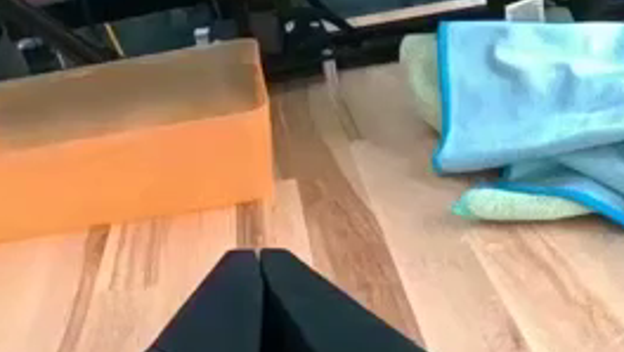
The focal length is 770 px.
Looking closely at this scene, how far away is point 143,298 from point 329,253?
115 millimetres

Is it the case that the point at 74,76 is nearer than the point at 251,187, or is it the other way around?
the point at 251,187

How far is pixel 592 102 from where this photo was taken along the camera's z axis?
0.515 meters

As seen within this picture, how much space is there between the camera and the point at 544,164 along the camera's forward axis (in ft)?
1.639

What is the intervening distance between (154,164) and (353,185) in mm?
140

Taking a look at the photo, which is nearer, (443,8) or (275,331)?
(275,331)

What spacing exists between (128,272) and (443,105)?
253 mm

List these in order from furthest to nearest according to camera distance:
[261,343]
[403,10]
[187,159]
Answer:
[403,10], [187,159], [261,343]

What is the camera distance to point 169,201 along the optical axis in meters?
0.531

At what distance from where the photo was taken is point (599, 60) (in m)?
0.545

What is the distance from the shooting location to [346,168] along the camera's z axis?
0.577 metres

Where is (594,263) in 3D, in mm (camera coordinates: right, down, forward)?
(146, 46, 433)

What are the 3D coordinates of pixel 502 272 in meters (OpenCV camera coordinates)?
(0.100, 0.052, 0.434)

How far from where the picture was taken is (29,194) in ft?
1.680

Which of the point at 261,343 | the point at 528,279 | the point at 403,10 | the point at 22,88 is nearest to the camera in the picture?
the point at 261,343

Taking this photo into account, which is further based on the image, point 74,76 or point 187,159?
point 74,76

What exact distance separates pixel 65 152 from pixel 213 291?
43.8 centimetres

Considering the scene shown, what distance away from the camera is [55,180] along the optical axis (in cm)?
50.9

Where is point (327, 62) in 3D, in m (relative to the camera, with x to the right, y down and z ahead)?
(0.013, -0.115, 0.785)

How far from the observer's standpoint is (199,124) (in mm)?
504

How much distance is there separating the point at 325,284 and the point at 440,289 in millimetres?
343

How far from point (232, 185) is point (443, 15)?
409 mm

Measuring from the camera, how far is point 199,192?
53.2 centimetres
